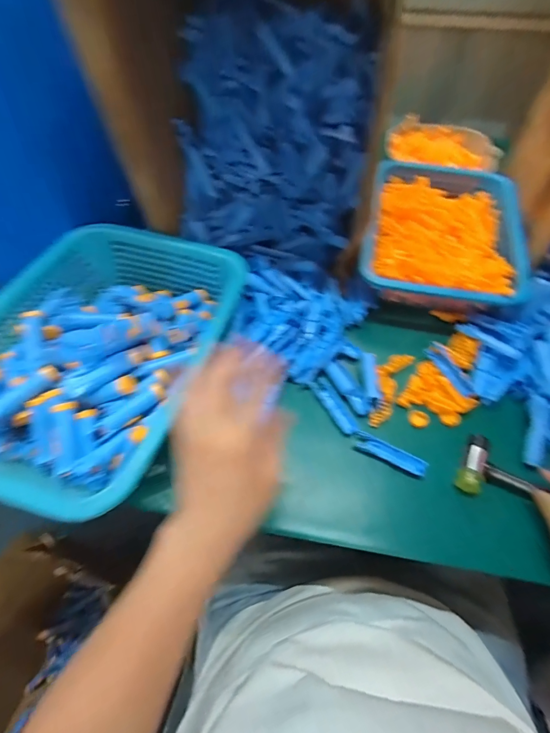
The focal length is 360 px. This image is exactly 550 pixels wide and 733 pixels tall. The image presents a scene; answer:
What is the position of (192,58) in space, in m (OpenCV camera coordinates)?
(-0.115, -0.428, 0.502)

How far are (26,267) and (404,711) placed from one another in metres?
0.579

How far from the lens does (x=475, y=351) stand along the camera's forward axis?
464 mm

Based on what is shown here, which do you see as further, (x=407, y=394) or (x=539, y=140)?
(x=539, y=140)

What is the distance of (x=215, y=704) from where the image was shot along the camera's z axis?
0.911ft

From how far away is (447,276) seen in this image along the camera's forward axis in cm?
47.5

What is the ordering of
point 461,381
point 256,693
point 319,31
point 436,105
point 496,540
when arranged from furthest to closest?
point 436,105, point 319,31, point 461,381, point 496,540, point 256,693

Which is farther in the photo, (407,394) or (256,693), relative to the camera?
(407,394)

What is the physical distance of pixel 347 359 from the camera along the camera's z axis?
0.483 meters

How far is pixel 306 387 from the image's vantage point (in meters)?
0.458

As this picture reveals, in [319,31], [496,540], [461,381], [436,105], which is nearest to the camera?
[496,540]

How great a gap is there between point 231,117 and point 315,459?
19.30 inches

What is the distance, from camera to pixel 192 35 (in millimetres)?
489

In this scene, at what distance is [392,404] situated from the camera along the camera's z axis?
1.453 ft

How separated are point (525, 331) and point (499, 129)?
0.662 meters

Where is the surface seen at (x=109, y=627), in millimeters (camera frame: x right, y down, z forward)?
(-123, 195, 269)

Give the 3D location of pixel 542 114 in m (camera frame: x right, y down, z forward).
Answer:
(0.379, -0.358, 0.513)

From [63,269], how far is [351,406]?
1.355 ft

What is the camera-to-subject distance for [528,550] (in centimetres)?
35.3

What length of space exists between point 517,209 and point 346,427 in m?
0.421

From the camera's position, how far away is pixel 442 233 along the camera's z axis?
21.45 inches

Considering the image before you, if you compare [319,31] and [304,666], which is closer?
[304,666]

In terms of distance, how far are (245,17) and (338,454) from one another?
59.5cm
